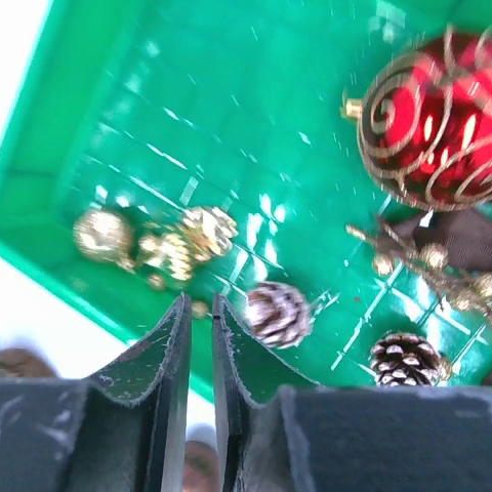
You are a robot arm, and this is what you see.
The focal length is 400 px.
Prompt: Give the along-axis distance from the fingertip plane to the red bauble @ (446, 108).
a. 9.7 centimeters
b. 15.5 centimeters
c. 6.1 centimeters
d. 3.8 centimeters
Response: c

Prompt: aim check on the red bauble @ (446, 108), tolerance 5 centimeters
a. No
b. Yes
Response: a

